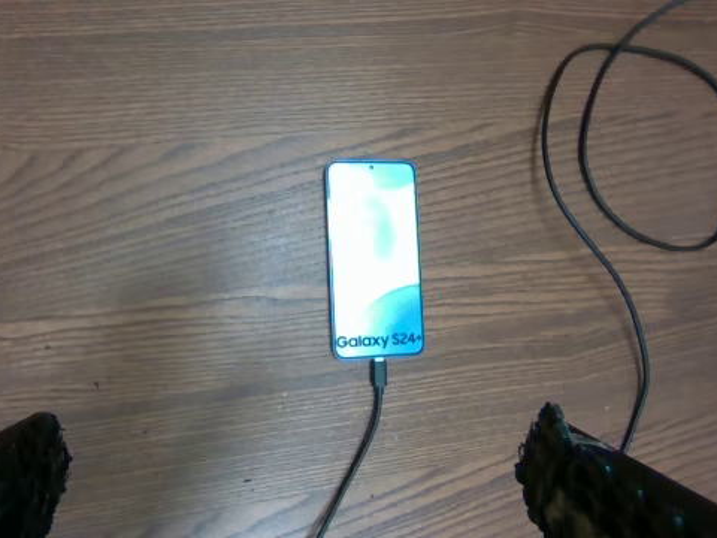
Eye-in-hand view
Input: Distance from the end of the fingers to the phone located at (x=369, y=186), please.
Output: About 32.5cm.
